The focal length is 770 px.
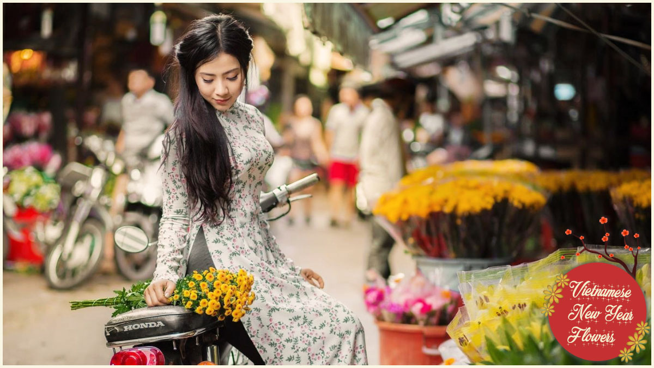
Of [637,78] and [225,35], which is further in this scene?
[637,78]

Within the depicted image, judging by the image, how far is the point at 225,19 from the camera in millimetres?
2764

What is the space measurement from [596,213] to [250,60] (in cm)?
372

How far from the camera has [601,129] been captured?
8719 mm

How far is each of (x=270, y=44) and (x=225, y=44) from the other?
14.1 meters

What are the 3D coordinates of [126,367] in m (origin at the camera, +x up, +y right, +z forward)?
(-0.56, -0.61, 2.36)

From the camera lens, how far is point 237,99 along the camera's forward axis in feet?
9.73

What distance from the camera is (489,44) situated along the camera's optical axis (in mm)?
12367

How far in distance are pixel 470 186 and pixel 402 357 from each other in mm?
1199

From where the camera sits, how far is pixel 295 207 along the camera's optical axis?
1440cm

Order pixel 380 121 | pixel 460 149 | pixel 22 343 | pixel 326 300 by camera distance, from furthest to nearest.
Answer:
pixel 460 149 > pixel 380 121 > pixel 22 343 > pixel 326 300

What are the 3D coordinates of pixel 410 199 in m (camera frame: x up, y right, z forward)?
(-0.10, 0.53, 4.89)

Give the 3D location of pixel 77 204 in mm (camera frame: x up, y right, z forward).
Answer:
(-202, -2508, 7758)

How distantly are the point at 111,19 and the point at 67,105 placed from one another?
1386 millimetres

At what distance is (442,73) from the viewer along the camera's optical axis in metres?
22.1

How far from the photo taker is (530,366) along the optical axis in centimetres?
236

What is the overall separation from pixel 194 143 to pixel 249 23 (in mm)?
10605

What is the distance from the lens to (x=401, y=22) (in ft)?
29.7

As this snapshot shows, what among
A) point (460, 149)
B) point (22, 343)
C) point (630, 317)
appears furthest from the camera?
point (460, 149)

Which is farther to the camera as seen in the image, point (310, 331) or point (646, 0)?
point (646, 0)

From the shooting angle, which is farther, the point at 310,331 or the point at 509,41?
the point at 509,41

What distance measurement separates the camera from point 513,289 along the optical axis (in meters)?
2.52

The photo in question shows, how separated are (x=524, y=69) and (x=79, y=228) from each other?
7.24 m
